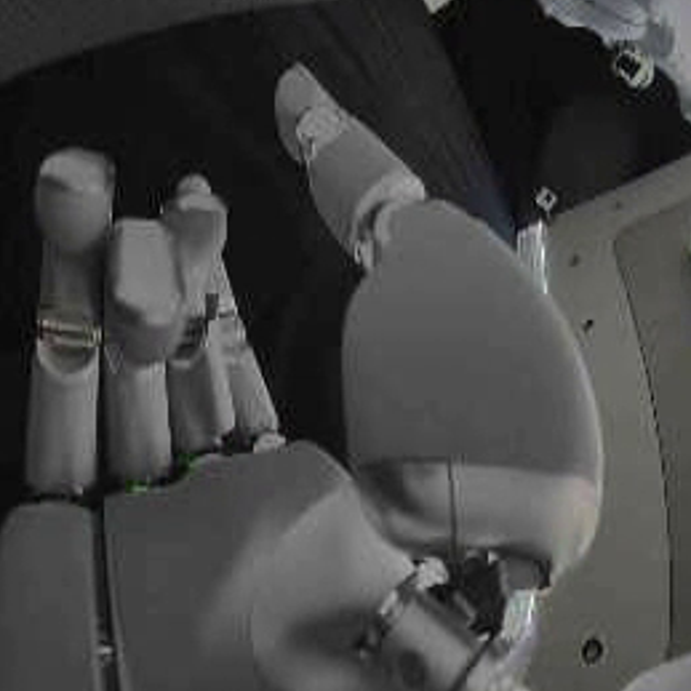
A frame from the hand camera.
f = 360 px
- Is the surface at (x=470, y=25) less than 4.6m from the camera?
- yep
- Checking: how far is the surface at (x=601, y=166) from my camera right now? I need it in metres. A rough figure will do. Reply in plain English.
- 2.3m or so.
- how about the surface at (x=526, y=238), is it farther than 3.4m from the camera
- nope
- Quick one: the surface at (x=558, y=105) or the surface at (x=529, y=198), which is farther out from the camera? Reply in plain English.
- The surface at (x=529, y=198), I'd say.
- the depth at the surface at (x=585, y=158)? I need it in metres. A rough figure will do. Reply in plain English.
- That's 2.3m.
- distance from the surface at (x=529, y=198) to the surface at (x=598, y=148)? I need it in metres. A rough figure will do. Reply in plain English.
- 0.6m or so.
